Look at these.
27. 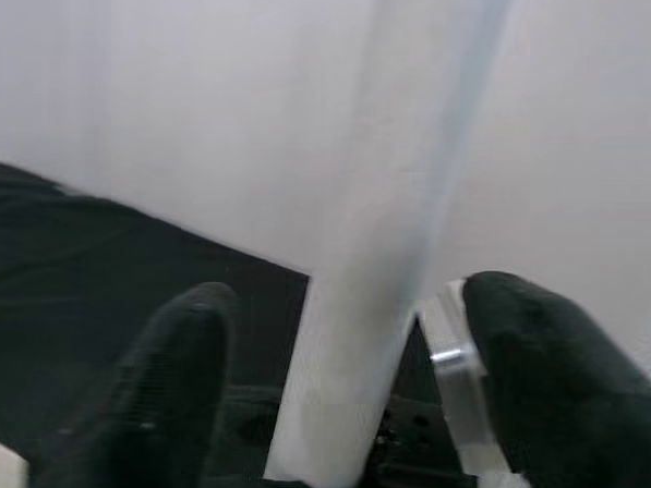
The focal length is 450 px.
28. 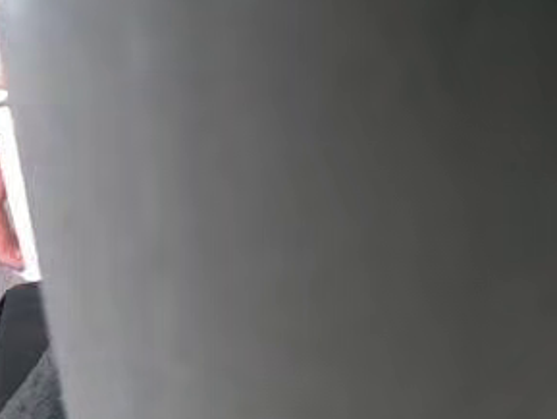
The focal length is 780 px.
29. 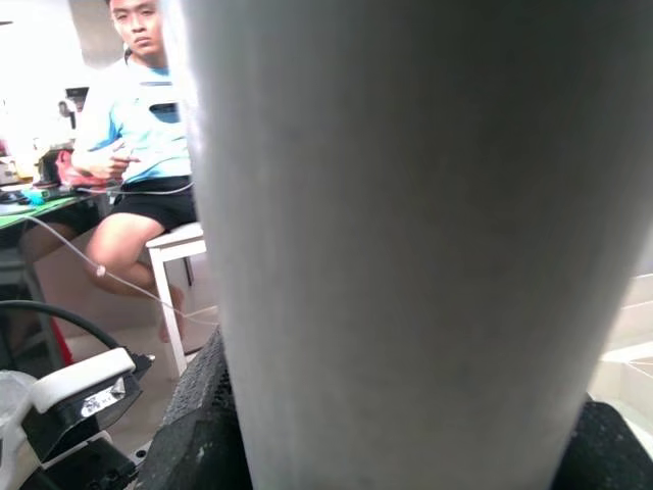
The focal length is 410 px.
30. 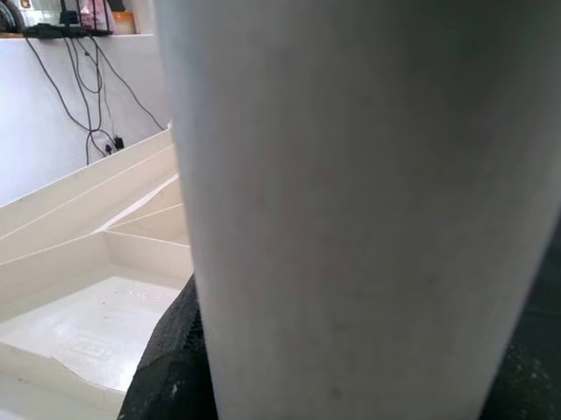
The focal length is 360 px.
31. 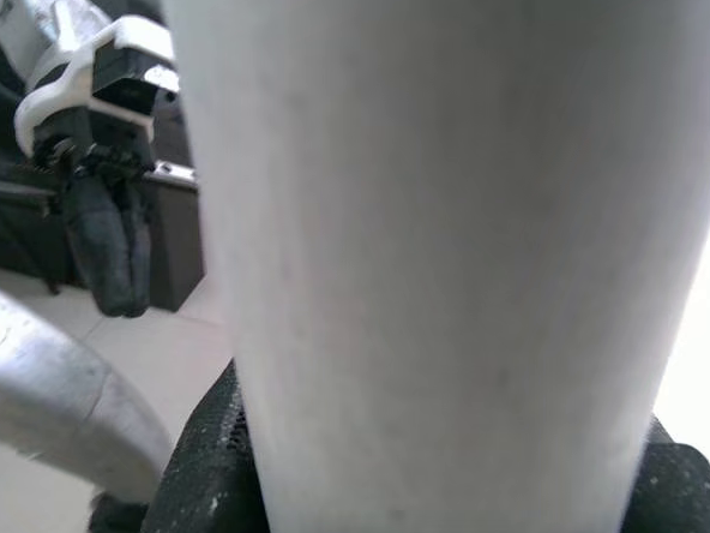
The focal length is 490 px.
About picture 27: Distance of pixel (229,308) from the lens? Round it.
4 inches

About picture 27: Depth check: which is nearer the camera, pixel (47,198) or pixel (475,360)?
pixel (475,360)

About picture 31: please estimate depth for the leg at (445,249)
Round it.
2 inches

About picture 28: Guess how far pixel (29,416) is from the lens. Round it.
3 inches

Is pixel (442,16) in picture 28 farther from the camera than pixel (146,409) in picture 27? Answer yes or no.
no

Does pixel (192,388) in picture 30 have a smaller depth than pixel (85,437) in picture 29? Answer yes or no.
yes

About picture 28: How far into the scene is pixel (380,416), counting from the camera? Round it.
2 inches

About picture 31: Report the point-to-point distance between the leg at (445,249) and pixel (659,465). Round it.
2 inches

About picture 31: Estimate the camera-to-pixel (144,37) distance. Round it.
9 inches

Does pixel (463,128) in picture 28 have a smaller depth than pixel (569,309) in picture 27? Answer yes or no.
yes

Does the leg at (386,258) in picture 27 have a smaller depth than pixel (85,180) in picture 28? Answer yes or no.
no

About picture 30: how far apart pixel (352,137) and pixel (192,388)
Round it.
2 inches

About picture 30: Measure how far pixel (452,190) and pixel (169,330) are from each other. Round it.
2 inches

